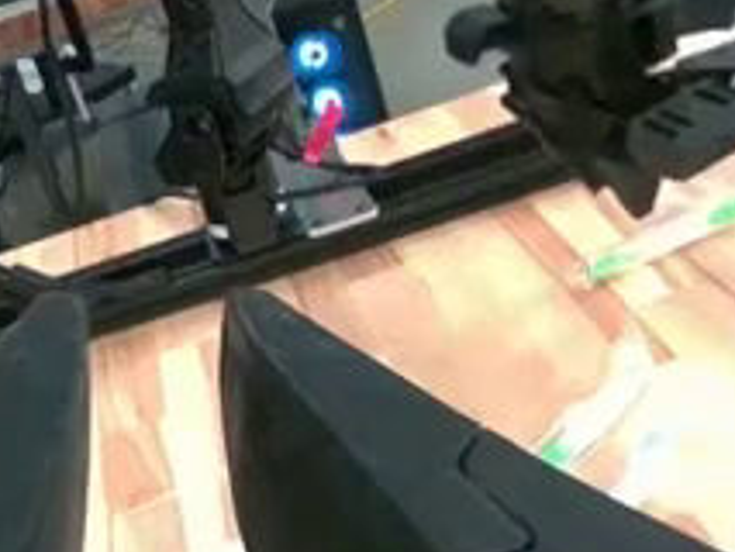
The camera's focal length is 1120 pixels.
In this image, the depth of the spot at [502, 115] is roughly 87.7 cm.
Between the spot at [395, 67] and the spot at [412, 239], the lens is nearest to the spot at [412, 239].
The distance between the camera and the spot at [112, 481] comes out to 63.5 cm.
